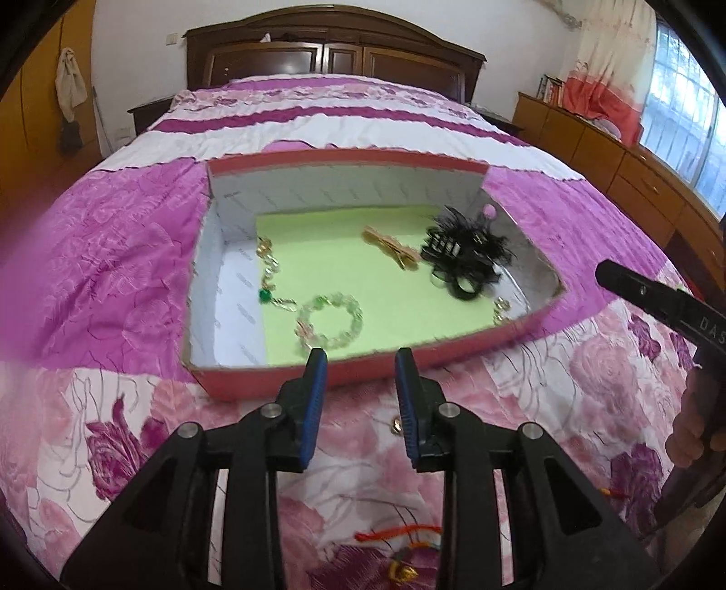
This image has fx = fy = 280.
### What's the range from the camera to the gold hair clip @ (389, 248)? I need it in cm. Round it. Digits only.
26

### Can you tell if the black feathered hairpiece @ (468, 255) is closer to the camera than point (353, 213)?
yes

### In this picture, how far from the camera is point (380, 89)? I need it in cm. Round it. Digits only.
107

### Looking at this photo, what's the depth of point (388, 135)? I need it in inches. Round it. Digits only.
22

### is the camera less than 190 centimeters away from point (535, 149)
yes

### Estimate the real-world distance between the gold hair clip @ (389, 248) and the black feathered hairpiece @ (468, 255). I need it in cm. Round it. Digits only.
7

